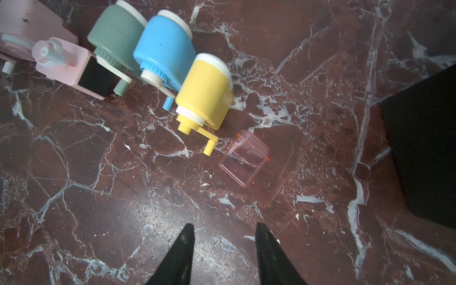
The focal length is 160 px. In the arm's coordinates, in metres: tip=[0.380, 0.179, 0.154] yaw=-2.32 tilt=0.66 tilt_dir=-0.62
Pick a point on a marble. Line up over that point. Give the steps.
Marble: at (106, 180)
Going straight down, the gripper lands at: (234, 197)
Offset right in the image ≈ -0.207 m
Offset up in the image ≈ 0.019 m
Image right, in the arm's axes = (cos(yaw), sin(yaw)) = (cos(-2.32), sin(-2.32)) = (-0.681, -0.732)
Image up, in the arm's axes = (-sin(yaw), cos(yaw)) = (0.732, -0.681)
Move = offset right · image right + offset up · image up = -0.207 · (-0.681, -0.732) + 0.019 · (0.732, -0.681) = (0.155, 0.139) m
Target = tip + move = (0.380, 0.179) + (0.155, 0.139) = (0.535, 0.318) m
Distance to move = √(0.155² + 0.139²) = 0.208 m
Already lined up (within 0.02 m)? 0.208 ≥ 0.02, so no
